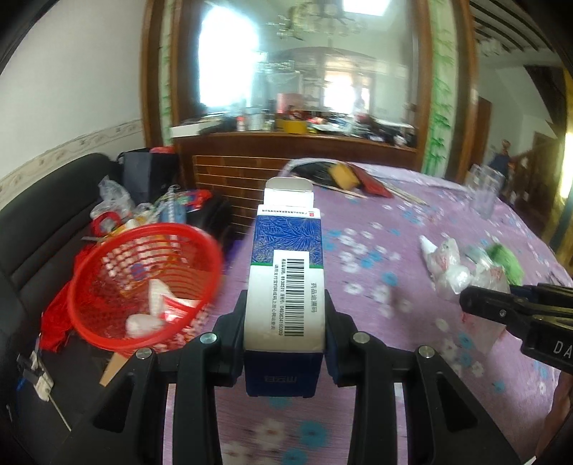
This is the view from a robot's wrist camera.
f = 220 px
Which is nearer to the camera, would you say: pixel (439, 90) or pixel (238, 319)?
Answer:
It's pixel (238, 319).
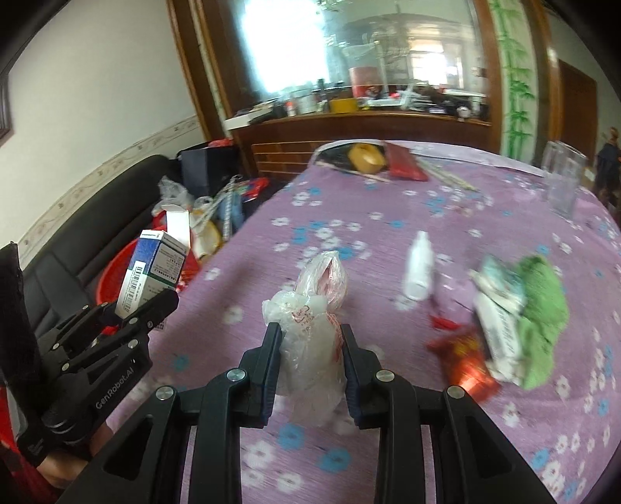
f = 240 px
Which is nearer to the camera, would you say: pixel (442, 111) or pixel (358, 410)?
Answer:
It's pixel (358, 410).
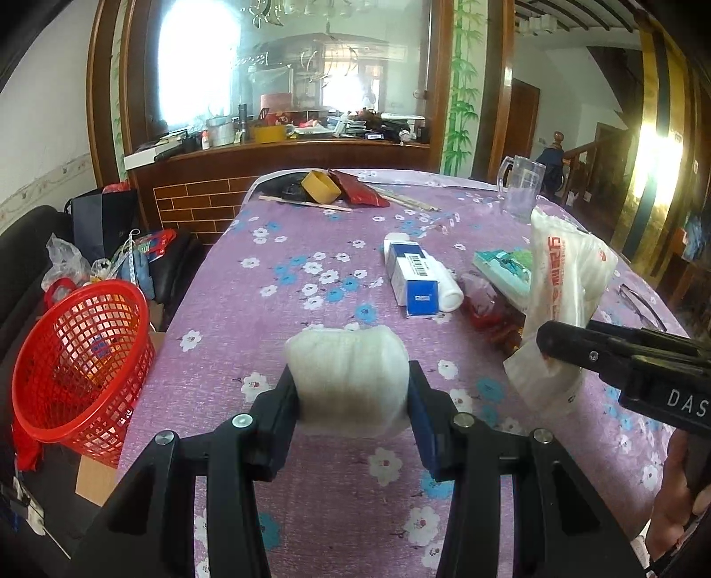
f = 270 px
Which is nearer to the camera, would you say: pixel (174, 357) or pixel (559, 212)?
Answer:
It's pixel (174, 357).
